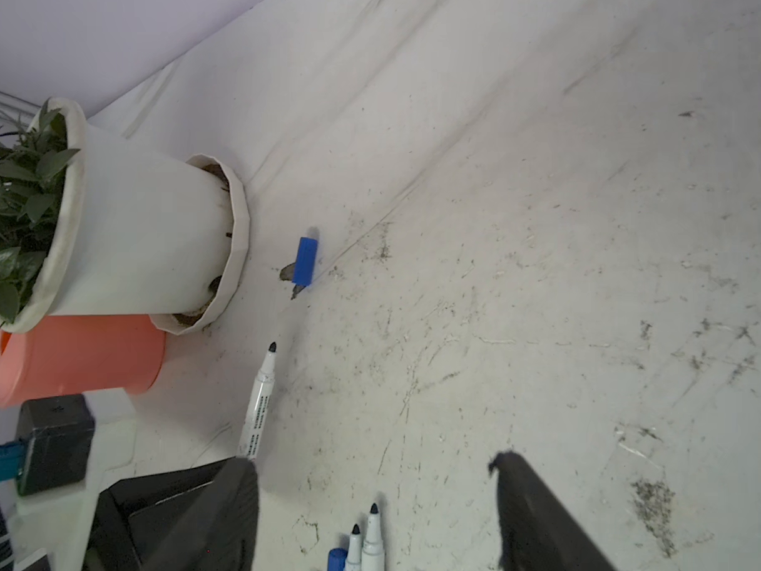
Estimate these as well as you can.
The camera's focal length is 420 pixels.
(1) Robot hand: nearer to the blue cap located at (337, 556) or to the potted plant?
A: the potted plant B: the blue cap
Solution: B
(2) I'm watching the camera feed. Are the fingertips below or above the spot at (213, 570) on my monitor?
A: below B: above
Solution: B
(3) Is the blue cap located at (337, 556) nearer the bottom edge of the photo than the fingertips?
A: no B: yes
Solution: B
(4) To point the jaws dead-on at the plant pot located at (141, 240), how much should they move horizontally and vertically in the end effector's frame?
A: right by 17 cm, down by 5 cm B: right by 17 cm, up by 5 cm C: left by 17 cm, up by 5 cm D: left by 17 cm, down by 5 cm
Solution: D
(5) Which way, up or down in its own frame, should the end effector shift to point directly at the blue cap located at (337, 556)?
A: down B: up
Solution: A
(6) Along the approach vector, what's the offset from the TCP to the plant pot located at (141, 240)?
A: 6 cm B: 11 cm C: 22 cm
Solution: C
